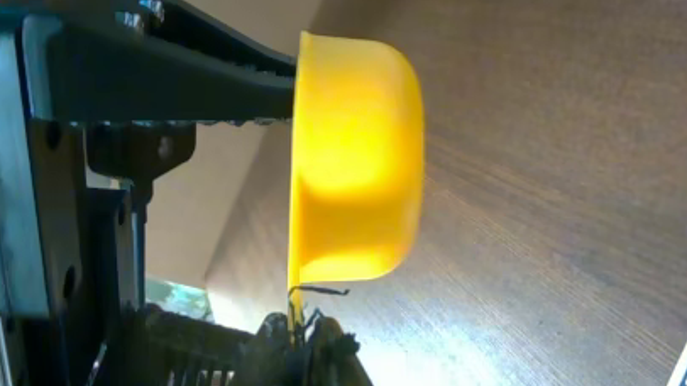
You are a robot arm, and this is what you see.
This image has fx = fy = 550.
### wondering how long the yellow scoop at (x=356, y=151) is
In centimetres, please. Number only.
4.6

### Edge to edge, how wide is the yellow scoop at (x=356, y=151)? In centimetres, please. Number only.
2.4

